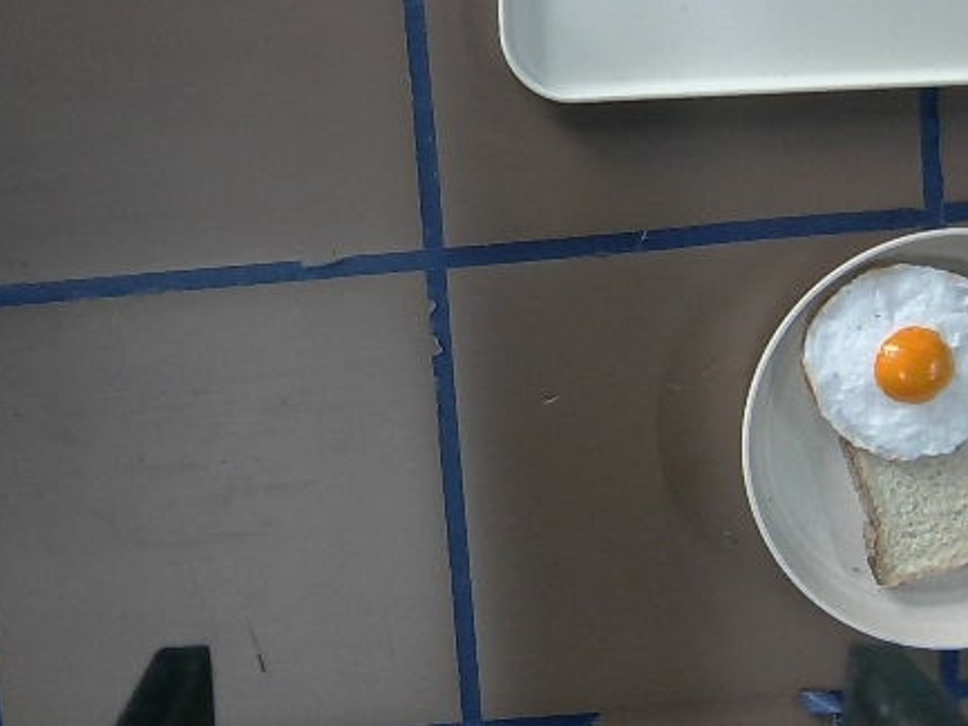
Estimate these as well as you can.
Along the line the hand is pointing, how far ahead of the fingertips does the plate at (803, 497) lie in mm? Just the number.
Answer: 330
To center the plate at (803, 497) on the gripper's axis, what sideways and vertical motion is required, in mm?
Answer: 159 to the right and 74 down
